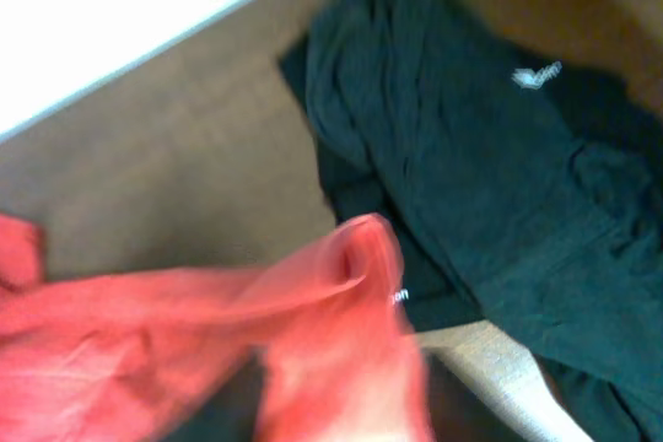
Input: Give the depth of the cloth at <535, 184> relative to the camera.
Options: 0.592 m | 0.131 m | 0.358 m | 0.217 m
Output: 0.358 m
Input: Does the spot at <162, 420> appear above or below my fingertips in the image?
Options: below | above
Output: below
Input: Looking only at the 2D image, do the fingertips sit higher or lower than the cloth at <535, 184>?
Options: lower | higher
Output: lower
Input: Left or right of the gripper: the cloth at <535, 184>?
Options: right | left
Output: right
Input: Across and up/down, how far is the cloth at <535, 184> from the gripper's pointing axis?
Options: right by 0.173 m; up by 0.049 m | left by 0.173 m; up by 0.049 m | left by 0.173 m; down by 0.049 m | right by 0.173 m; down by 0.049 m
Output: right by 0.173 m; down by 0.049 m
